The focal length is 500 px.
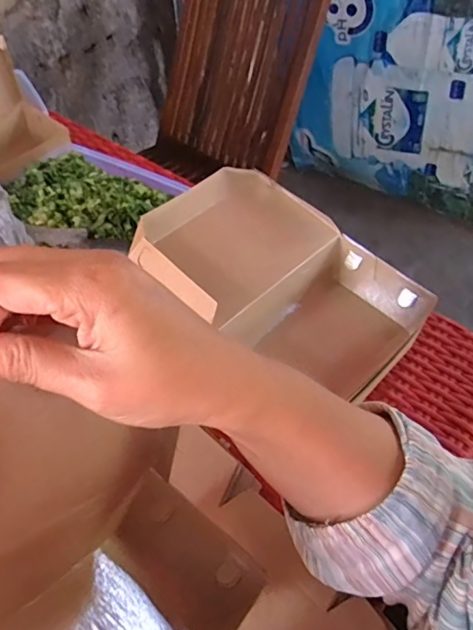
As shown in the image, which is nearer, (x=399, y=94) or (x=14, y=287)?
(x=14, y=287)

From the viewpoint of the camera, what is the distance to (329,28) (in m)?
1.486

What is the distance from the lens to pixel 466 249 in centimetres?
166.5

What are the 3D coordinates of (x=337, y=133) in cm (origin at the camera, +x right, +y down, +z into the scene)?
(35.0, -62.9, 173.4)

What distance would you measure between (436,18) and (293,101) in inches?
21.09

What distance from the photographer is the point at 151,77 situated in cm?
161.1

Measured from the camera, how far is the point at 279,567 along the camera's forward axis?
369 mm

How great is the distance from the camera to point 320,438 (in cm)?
25.2

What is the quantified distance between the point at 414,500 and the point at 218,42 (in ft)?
3.993

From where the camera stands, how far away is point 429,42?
1374 millimetres

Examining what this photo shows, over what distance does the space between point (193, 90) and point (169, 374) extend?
49.11 inches

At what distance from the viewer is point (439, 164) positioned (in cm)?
165.4

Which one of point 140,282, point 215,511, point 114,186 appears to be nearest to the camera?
point 140,282

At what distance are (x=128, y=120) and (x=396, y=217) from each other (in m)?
0.935

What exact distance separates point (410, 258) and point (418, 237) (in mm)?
78

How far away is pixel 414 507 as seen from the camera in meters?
0.275

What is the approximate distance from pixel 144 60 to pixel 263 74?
58.8 centimetres

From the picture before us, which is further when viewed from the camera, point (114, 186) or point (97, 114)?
point (97, 114)

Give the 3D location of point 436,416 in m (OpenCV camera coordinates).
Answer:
(0.183, 0.094, 0.461)

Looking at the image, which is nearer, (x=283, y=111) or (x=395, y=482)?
(x=395, y=482)

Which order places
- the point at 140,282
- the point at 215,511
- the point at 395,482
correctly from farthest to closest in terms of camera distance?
the point at 215,511, the point at 395,482, the point at 140,282

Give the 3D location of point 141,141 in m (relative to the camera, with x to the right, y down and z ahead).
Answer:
(-0.324, -0.593, 1.715)

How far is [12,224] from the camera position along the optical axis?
50.5 cm
